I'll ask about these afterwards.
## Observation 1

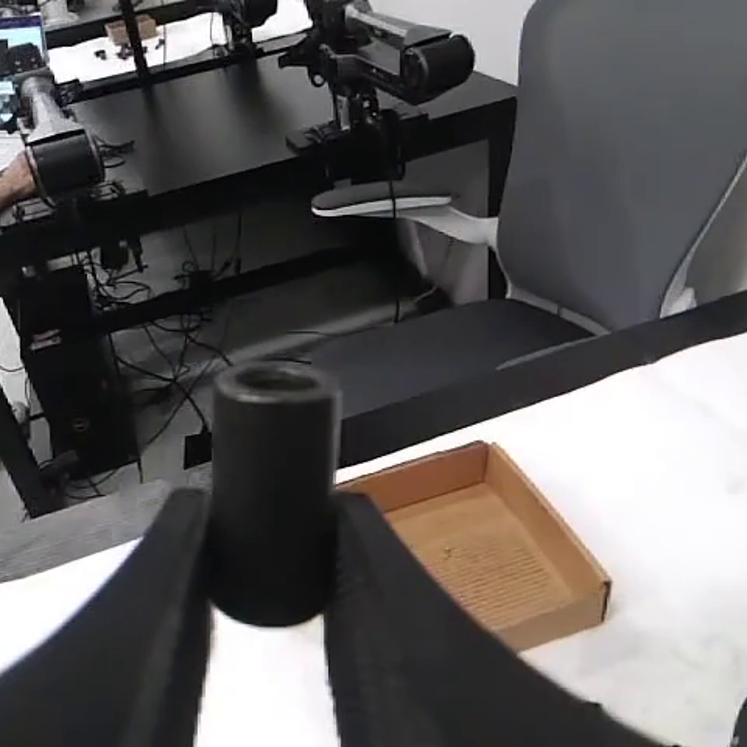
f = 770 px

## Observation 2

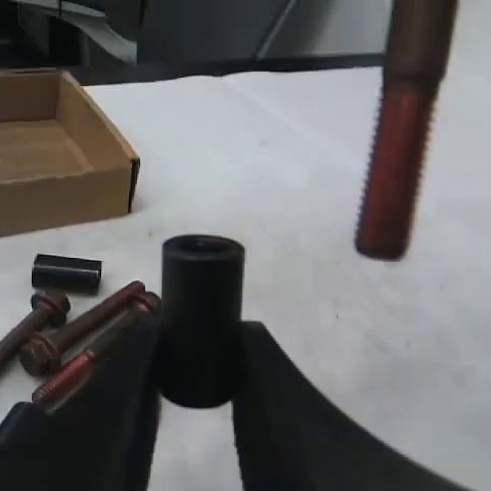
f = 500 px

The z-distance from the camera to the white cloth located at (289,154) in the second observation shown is 44.5 cm.
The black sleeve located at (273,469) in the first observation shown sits 10.2 cm from the camera.
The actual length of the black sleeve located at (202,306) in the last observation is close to 3.7 cm.
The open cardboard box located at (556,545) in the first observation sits 54.4 cm from the camera.
